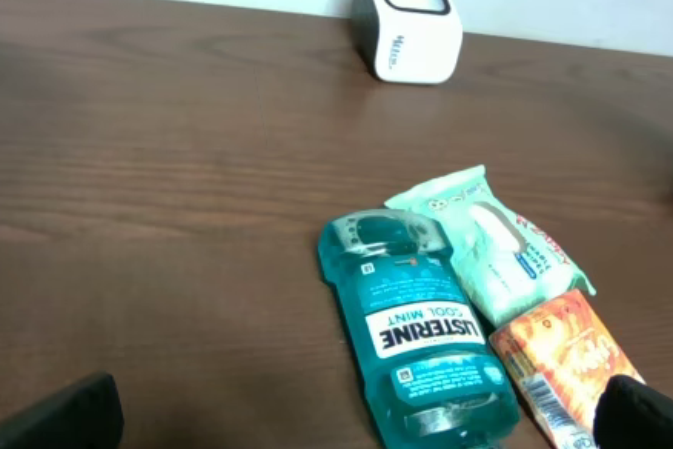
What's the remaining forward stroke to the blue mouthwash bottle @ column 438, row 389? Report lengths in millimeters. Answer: 89 mm
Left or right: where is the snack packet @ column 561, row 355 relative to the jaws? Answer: right
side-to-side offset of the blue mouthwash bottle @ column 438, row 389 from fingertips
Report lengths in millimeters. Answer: 36 mm to the right
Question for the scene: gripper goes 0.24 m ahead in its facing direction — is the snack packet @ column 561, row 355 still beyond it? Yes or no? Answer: no
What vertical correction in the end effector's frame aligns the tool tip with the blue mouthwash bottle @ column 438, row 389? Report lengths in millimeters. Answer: 82 mm down
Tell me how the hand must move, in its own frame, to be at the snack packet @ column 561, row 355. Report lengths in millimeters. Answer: 99 mm to the right; 87 mm down; 116 mm forward
